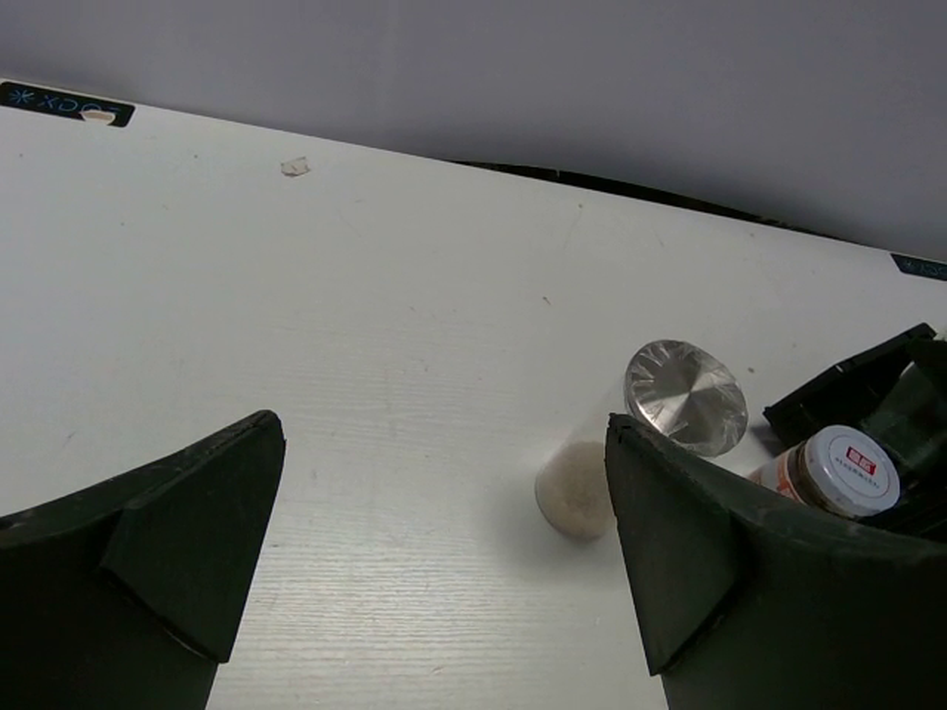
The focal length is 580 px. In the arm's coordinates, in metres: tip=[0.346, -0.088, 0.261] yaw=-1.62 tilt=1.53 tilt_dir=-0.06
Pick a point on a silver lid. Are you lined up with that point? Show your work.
Silver lid: at (682, 391)
Going straight down, the gripper lands at: (343, 632)
Gap right in the image ~ 0.146 m
Gap up in the image ~ 0.093 m
Image right, in the arm's axes = (cos(yaw), sin(yaw)) = (cos(-1.62), sin(-1.62)) = (-0.049, -0.999)
Image up, in the arm's axes = (-sin(yaw), cos(yaw)) = (0.999, -0.049)
Move = gap right * image right + gap up * image up = 0.146 * (-0.049, -0.999) + 0.093 * (0.999, -0.049) = (0.086, -0.150) m
New position = tip + move = (0.346, -0.088) + (0.086, -0.150) = (0.432, -0.238) m
Distance to move = sqrt(0.086**2 + (-0.150)**2) = 0.173 m
Lined up (within 0.02 m)? 0.173 >= 0.02, so no
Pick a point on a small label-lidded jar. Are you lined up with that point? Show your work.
Small label-lidded jar: at (836, 472)
Going straight down, the gripper lands at: (343, 632)
Gap right in the image ~ 0.294 m
Gap up in the image ~ 0.094 m
Image right, in the arm's axes = (cos(yaw), sin(yaw)) = (cos(-1.62), sin(-1.62)) = (-0.049, -0.999)
Image up, in the arm's axes = (-sin(yaw), cos(yaw)) = (0.999, -0.049)
Move = gap right * image right + gap up * image up = 0.294 * (-0.049, -0.999) + 0.094 * (0.999, -0.049) = (0.080, -0.298) m
New position = tip + move = (0.346, -0.088) + (0.080, -0.298) = (0.426, -0.386) m
Distance to move = sqrt(0.080**2 + (-0.298)**2) = 0.309 m
Lined up (within 0.02 m)? 0.309 >= 0.02, so no
